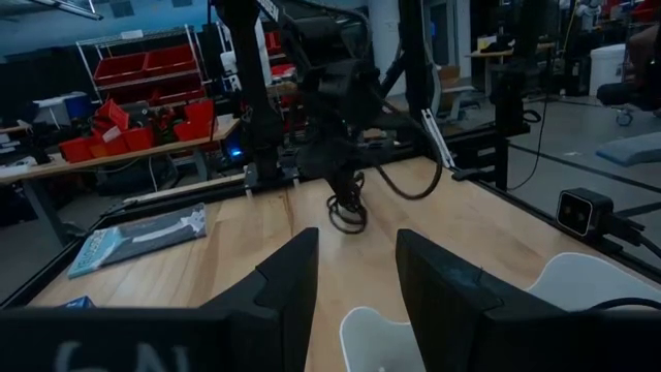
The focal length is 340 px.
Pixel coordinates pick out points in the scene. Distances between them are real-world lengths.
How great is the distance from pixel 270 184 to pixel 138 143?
181.8cm

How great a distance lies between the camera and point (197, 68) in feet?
14.322

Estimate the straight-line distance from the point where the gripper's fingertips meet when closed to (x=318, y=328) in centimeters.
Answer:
25.0

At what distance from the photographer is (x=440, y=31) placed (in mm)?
4785

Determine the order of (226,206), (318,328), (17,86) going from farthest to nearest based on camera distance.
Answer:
(17,86), (226,206), (318,328)

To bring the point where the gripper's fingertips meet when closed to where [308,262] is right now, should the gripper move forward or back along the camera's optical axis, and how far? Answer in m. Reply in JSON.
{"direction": "back", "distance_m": 0.028}

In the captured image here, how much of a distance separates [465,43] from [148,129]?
4321mm

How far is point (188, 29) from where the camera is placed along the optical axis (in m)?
4.500

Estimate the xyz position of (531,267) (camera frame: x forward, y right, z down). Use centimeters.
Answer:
(36.9, 22.0, 8.7)

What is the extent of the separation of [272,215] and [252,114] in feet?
0.676

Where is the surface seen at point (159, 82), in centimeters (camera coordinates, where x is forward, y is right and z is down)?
(426.2, -223.1, -137.4)

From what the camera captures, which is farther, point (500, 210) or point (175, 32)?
point (175, 32)

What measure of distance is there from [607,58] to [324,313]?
479.4cm

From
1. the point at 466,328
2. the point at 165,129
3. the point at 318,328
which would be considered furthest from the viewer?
the point at 165,129

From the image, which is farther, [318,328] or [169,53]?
[169,53]

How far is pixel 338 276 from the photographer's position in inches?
16.45

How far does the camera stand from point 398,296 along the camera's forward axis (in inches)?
13.88

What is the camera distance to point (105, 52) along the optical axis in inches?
172.73

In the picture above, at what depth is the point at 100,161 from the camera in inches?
81.63

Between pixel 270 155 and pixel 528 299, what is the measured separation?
69.6 cm

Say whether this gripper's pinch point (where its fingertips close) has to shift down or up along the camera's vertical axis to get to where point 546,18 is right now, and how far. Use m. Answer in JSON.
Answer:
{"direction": "up", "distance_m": 0.361}

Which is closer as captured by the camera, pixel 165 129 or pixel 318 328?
pixel 318 328

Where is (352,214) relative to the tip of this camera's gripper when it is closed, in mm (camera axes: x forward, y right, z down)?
(445, 22, 23)

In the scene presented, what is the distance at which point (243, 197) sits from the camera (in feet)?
2.461

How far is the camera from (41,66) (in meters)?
4.302

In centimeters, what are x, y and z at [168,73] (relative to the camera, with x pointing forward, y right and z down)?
(429.7, -212.9, -149.1)

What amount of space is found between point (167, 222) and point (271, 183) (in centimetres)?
22.1
